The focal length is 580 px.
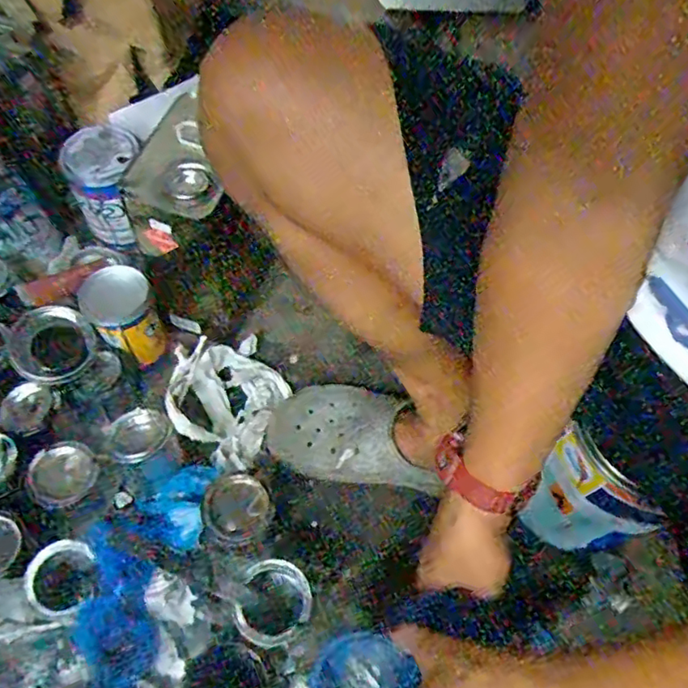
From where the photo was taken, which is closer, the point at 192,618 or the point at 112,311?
the point at 192,618

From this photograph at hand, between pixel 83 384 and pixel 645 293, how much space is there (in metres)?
0.573

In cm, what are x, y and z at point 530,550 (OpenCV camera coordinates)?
(14.2, 15.8, 44.8)

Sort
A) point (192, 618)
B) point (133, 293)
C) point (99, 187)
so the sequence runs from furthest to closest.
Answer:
point (99, 187) > point (133, 293) > point (192, 618)

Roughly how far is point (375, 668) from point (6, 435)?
442 millimetres

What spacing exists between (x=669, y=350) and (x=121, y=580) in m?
0.534

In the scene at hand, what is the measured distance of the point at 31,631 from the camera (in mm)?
584

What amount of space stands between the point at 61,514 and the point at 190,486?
0.136 meters

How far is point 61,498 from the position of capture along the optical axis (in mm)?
604

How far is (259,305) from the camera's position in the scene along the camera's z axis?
74.4 centimetres

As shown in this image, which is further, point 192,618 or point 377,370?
point 377,370

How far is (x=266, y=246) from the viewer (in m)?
0.667

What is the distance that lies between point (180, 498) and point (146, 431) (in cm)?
8.4

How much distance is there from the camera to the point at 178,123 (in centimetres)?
60.9

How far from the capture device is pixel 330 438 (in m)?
0.663

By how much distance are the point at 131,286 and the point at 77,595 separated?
0.330m

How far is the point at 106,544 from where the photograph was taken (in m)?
0.585

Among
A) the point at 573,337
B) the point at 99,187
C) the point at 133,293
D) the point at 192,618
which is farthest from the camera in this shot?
the point at 99,187

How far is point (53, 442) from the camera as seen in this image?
24.58 inches

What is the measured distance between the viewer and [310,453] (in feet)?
2.151

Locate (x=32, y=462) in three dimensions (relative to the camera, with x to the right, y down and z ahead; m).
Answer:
(-0.334, 0.127, 0.609)

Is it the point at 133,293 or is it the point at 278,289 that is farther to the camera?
the point at 278,289

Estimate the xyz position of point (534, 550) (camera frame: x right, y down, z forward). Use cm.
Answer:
(14.4, 15.7, 44.6)
